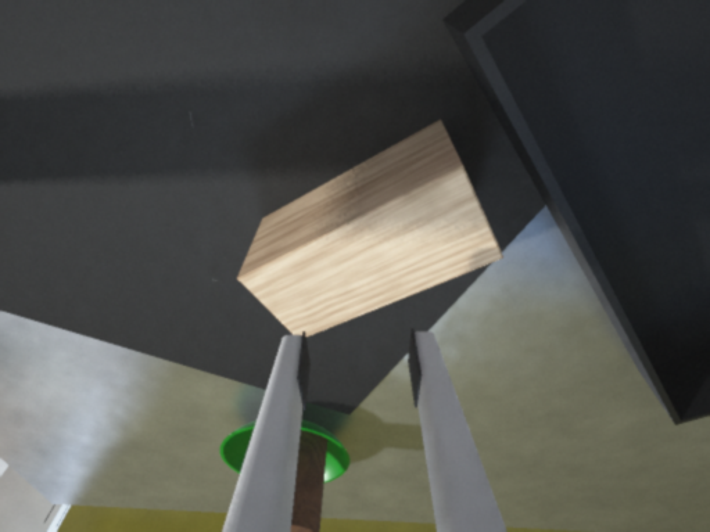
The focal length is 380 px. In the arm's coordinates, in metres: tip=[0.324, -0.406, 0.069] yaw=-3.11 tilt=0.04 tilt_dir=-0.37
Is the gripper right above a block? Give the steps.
Block: at (370, 236)
Going straight down, the gripper lands at: (360, 269)
Offset right in the image ≈ 0.005 m
Offset up in the image ≈ 0.018 m
Image right, in the arm's axes = (cos(yaw), sin(yaw)) = (cos(-3.11), sin(-3.11)) = (-1.000, -0.032)
Image up, in the arm's axes = (-sin(yaw), cos(yaw)) = (0.032, -1.000)
Move = offset right · image right + offset up · image up = 0.005 · (-1.000, -0.032) + 0.018 · (0.032, -1.000) = (-0.004, -0.018) m
Goal = tip + move = (0.324, -0.406) + (-0.004, -0.018) = (0.320, -0.424) m
Length of the move = √((-0.004)² + (-0.018)²) = 0.018 m
Lined up (within 0.02 m)? 0.018 < 0.02, so yes
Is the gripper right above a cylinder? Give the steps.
Cylinder: at (309, 482)
Going straight down, the gripper lands at: (360, 269)
Offset right in the image ≈ -0.044 m
Offset up in the image ≈ -0.216 m
Image right, in the arm's axes = (cos(yaw), sin(yaw)) = (cos(-3.11), sin(-3.11)) = (-1.000, -0.032)
Image up, in the arm's axes = (-sin(yaw), cos(yaw)) = (0.032, -1.000)
Move = offset right · image right + offset up · image up = -0.044 · (-1.000, -0.032) + (-0.216) · (0.032, -1.000) = (0.037, 0.217) m
Goal = tip + move = (0.324, -0.406) + (0.037, 0.217) = (0.361, -0.189) m
Length of the move = √(0.037² + 0.217²) = 0.220 m
Lined up (within 0.02 m)? 0.220 ≥ 0.02, so no
